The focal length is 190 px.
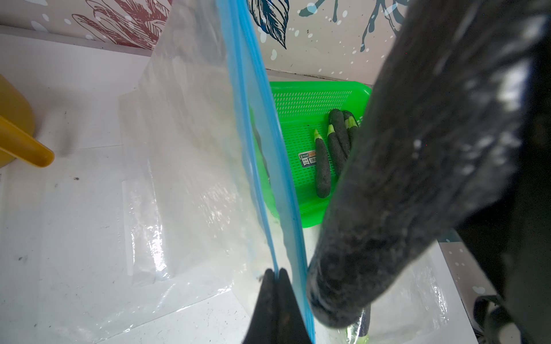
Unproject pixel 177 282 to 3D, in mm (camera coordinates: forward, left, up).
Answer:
(301, 151, -167)

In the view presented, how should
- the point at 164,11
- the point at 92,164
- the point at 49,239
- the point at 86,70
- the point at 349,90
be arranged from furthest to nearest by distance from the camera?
the point at 349,90, the point at 164,11, the point at 86,70, the point at 92,164, the point at 49,239

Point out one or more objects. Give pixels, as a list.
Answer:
- clear zip-top bag [185,155]
- eggplant [402,178]

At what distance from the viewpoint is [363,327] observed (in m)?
0.351

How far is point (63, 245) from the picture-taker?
27.0 centimetres

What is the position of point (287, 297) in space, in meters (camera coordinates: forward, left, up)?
(0.075, -0.005, -0.047)

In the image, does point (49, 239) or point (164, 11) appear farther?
point (164, 11)

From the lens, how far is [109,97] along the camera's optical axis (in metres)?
0.362

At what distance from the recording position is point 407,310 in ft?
1.393

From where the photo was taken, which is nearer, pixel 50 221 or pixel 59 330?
pixel 59 330

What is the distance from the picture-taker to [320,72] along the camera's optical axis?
0.614 m

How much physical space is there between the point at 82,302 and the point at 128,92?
330mm

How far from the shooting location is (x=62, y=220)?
10.99 inches

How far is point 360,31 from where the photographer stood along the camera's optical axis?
0.514 metres

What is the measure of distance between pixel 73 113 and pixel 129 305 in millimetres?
310

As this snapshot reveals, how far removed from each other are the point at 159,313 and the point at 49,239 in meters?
0.180

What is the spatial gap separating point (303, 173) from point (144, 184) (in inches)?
12.20

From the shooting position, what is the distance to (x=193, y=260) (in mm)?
318
